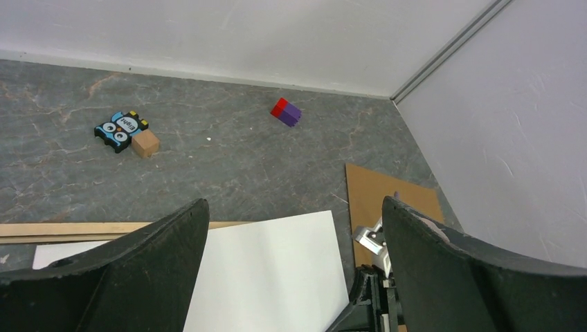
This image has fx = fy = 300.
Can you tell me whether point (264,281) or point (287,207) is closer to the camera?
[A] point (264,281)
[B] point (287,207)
A
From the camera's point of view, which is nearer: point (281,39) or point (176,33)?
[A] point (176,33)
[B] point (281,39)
A
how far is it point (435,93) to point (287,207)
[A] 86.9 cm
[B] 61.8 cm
B
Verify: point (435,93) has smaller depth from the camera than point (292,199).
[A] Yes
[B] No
B
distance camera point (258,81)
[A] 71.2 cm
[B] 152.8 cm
A
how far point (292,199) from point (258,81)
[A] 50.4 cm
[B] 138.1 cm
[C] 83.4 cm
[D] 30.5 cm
D
